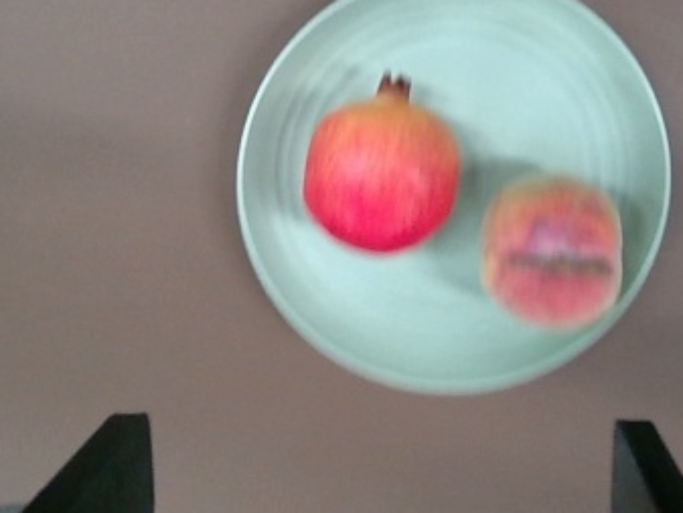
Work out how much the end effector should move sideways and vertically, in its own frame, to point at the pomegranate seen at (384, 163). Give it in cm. left by 1.3 centimetres, then up by 3.1 centimetres
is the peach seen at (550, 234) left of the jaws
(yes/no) no
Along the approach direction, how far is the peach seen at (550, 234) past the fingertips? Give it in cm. 21.0 centimetres
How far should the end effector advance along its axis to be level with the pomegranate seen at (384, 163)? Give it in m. 0.200 metres
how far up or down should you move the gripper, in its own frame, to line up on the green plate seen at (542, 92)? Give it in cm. up by 6.1 centimetres
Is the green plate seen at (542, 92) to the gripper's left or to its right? right
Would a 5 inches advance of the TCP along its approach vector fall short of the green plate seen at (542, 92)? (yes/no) yes
